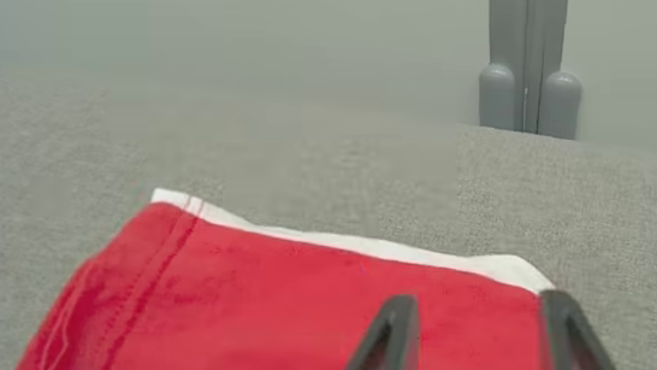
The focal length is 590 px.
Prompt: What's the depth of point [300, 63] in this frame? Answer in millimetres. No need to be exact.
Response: 743

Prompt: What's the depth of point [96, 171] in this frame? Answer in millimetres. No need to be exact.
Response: 361

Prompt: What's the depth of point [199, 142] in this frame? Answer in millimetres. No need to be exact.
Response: 372

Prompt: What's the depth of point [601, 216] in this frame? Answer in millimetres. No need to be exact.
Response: 276

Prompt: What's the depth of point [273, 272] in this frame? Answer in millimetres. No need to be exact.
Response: 210

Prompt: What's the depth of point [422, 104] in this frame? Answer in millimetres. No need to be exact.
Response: 696

